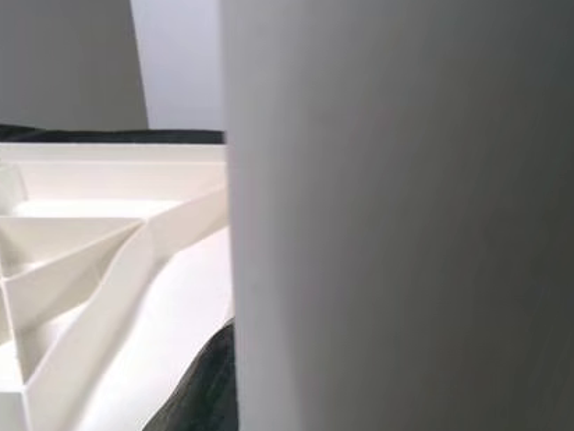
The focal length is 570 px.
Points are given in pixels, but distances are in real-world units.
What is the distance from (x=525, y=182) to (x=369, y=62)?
0.059 ft

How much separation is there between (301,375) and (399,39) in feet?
0.123

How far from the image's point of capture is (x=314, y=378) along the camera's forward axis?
0.206 ft

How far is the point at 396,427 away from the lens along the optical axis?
2.38 inches

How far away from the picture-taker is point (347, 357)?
60 millimetres

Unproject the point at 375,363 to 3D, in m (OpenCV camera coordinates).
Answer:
(0.010, 0.016, 0.059)

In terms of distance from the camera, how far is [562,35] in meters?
0.046

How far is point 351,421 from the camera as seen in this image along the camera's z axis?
0.062 meters

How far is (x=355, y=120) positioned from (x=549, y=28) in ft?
0.061

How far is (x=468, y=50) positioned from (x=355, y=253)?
22mm

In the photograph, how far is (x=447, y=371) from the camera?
57 mm

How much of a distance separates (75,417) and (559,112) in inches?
9.72

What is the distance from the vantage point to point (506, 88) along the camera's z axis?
0.159ft

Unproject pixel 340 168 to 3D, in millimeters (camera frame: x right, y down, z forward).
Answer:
(5, -5, 56)

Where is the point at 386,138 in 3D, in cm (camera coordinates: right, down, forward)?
(1.0, -0.7, 5.3)

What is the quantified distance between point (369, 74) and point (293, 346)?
3.1 cm

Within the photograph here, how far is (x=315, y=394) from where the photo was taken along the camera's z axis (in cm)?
6.3

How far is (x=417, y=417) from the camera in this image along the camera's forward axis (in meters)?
0.060
